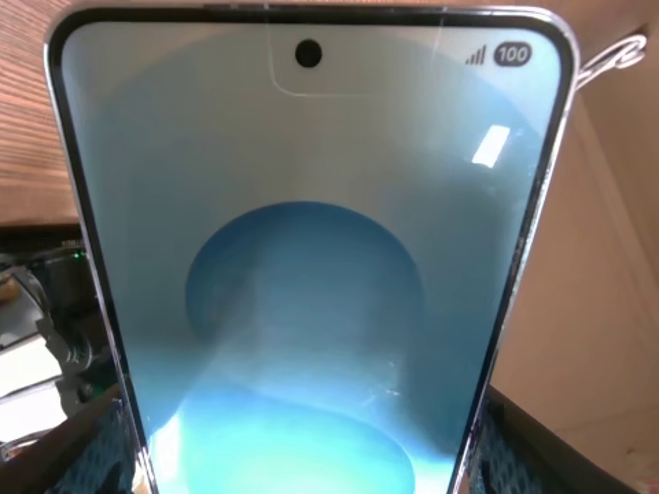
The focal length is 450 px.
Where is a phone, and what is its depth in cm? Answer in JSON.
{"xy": [310, 144], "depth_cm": 6.4}
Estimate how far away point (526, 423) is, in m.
0.075
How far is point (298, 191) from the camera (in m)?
0.067
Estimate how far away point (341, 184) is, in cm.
6.6
